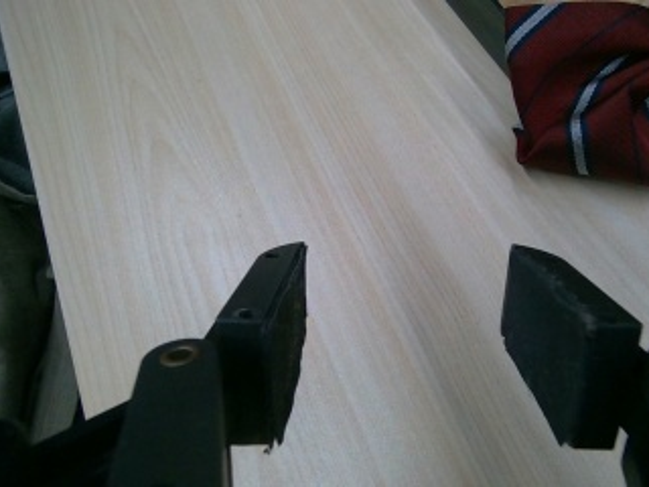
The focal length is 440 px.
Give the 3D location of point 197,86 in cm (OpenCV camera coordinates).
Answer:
(-6.5, -8.1, 23.3)

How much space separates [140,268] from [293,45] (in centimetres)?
13.2

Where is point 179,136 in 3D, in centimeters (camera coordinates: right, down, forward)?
(-7.2, -5.3, 22.7)

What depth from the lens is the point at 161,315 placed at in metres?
0.200

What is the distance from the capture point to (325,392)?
17.1cm

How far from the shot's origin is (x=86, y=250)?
0.221 metres

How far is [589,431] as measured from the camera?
7.2 centimetres

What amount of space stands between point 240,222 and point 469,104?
0.378ft

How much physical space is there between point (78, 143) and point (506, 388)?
0.783 ft

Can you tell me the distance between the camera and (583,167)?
0.515ft

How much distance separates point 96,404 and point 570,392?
7.48 inches

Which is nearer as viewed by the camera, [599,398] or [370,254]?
[599,398]

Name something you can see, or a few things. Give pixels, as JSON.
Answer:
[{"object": "red striped bow tie", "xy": [641, 96]}]

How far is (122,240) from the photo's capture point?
8.54 inches

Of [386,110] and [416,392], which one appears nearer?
[416,392]

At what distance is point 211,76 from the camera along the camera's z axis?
0.233m

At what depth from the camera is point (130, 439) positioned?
0.055 metres

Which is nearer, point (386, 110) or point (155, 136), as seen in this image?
point (386, 110)
